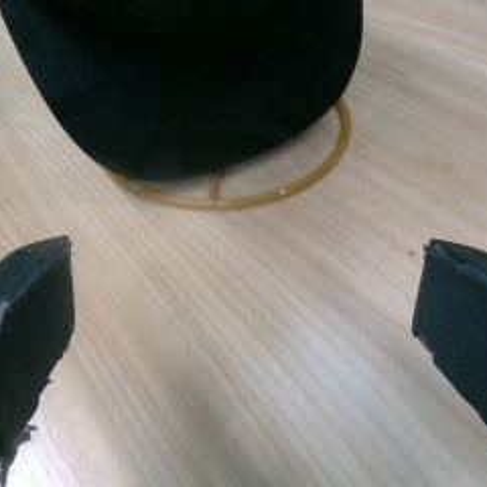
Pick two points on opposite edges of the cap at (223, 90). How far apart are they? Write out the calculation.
Real span ≈ 16.2 cm
Endpoints: (39, 90), (343, 90)
Span in the image = 343 − 39 = 304 px
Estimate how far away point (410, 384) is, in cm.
16.8
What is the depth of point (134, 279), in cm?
20.9
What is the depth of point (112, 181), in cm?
25.4
